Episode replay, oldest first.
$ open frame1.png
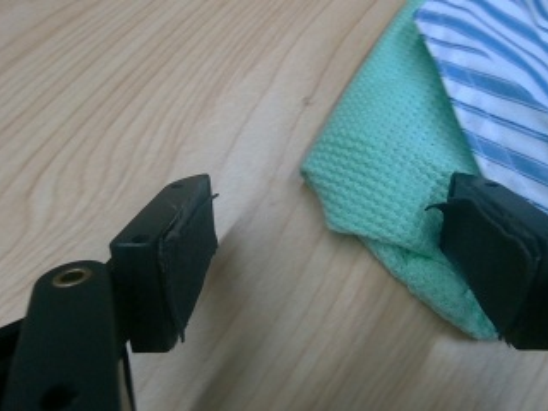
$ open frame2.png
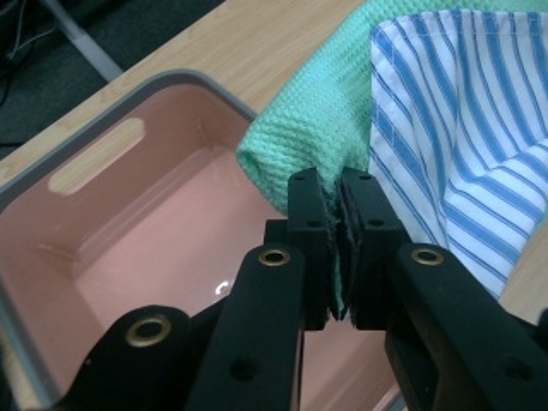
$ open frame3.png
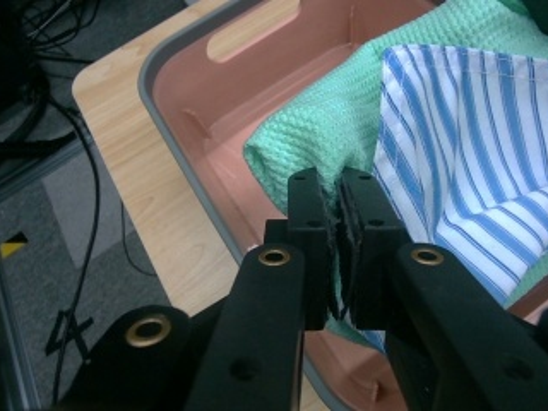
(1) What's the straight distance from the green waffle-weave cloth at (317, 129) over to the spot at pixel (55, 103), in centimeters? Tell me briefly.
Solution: roughly 151.2 centimetres
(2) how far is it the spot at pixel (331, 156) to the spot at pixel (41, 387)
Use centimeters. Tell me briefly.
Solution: About 112.3 centimetres, straight-line.
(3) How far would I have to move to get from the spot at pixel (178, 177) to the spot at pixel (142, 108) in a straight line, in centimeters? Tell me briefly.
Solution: The distance is about 8.9 centimetres.
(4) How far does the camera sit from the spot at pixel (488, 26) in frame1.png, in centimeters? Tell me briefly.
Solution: That's 11.3 centimetres.
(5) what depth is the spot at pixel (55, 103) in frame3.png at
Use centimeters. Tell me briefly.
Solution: Estimated at 134.8 centimetres.
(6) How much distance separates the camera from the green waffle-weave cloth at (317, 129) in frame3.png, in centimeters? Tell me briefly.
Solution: The green waffle-weave cloth at (317, 129) in frame3.png sits about 9.2 centimetres away.
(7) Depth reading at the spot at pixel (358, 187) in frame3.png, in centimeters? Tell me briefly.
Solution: The spot at pixel (358, 187) in frame3.png sits about 8.8 centimetres away.
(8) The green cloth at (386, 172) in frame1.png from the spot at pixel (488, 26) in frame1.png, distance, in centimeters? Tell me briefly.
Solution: It comes to 6.6 centimetres.
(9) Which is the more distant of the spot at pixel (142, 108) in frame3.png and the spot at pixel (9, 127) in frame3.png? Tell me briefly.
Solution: The spot at pixel (9, 127) in frame3.png, by depth.
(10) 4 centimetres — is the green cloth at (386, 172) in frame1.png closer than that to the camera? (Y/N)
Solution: N
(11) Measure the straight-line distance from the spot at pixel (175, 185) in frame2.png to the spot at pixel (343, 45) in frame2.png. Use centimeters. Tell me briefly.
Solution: They're about 26.0 centimetres apart.
